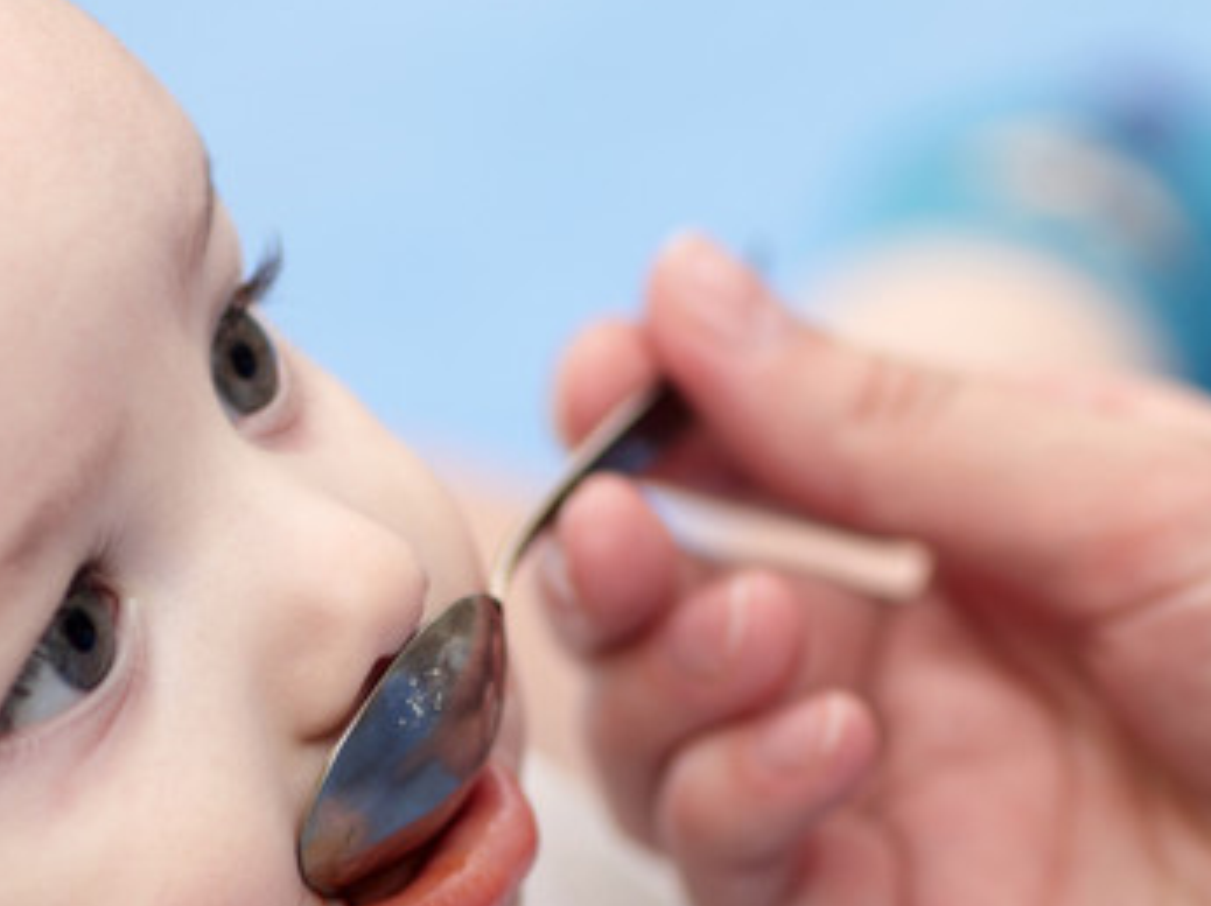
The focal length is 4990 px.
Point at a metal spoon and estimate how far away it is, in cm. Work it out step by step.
Location: (449, 687)
Opposite edges: (316, 890), (656, 379)
Span in the image = √((656 - 316)² + (890 - 379)²) = 614 px
Actual span ≈ 7.0 cm
Distance = focal length · actual span / span in the image = 4990 · 7.0 / 614 = 56.9 cm
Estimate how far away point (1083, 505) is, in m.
0.674
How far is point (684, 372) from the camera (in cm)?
67.9
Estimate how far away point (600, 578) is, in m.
0.670
